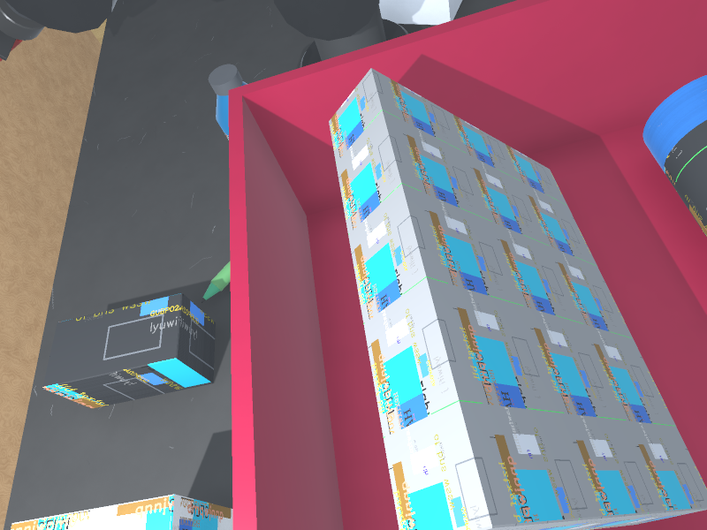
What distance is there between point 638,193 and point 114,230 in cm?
57.5

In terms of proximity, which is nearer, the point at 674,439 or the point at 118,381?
the point at 674,439

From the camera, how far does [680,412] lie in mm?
369

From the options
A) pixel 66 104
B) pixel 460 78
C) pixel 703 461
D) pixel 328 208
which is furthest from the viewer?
pixel 66 104

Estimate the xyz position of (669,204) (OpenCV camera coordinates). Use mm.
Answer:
(284, -54, 456)

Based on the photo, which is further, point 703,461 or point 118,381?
point 118,381

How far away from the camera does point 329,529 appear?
0.348 meters

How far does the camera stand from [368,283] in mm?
293

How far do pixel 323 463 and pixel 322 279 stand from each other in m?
0.185

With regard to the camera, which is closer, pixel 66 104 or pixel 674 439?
pixel 674 439

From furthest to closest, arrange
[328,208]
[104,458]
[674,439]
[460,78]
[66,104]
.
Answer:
1. [66,104]
2. [328,208]
3. [104,458]
4. [460,78]
5. [674,439]

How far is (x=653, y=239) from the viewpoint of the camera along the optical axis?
442 millimetres

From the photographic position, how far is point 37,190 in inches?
28.80

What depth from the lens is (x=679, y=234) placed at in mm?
439

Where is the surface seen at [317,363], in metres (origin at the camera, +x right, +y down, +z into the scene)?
(-0.031, 0.084, 0.434)

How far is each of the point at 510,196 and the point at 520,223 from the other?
0.083 ft

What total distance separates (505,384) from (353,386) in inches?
8.35

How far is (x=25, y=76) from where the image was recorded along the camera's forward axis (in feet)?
2.530

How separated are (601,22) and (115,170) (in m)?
0.587

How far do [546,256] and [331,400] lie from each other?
0.213m

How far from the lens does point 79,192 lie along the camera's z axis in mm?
671

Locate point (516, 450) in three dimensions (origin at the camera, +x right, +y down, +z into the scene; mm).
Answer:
(72, 82, 225)

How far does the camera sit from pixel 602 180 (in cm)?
48.5
